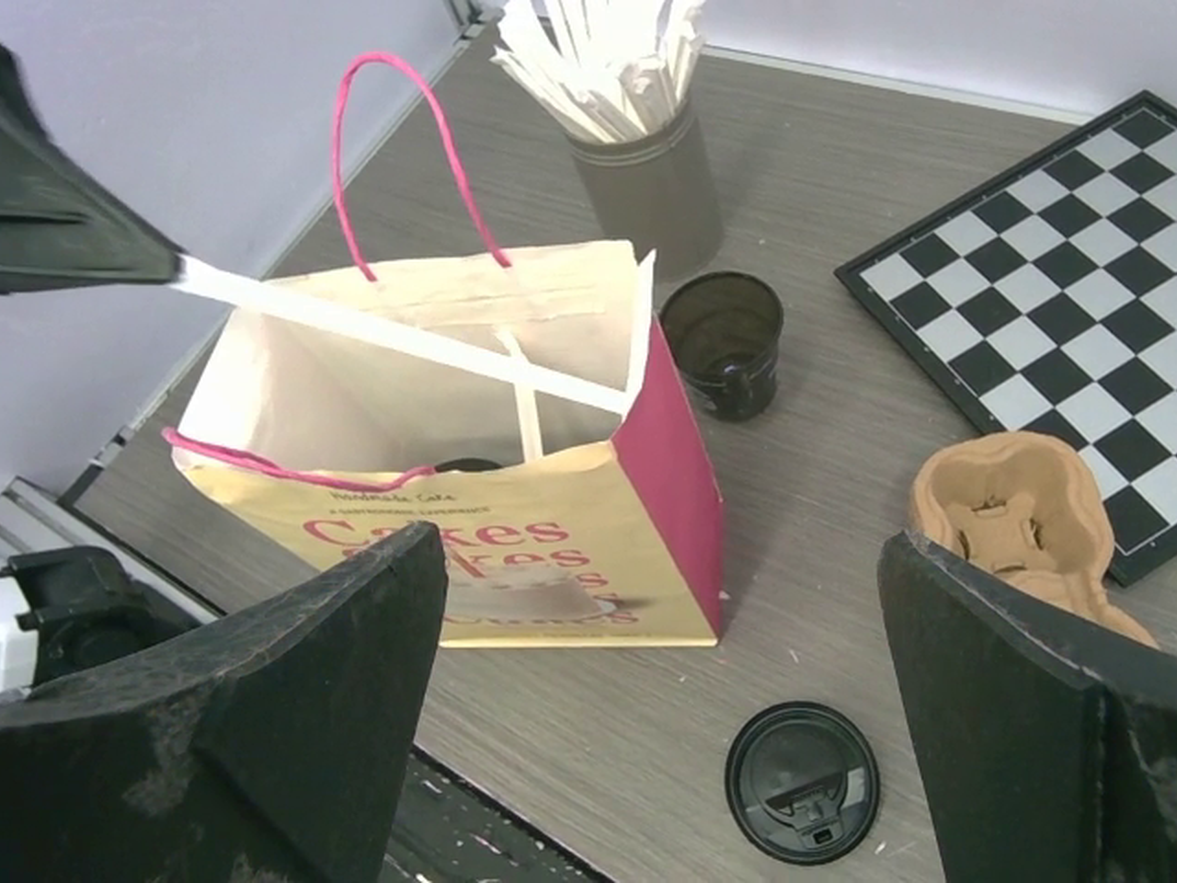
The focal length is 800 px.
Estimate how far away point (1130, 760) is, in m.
0.069
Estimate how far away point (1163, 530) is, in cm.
50.2
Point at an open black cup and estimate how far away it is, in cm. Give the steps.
Location: (725, 341)
Opposite edges: (699, 275), (765, 407)
Size in the image = sqrt((765 - 699)^2 + (407 - 275)^2) = 148 px
Real size ≈ 10.8 cm
Distance = focal length * real size / size in the image = 800 * 10.8 / 148 = 58.4 cm
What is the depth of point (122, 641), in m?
0.518
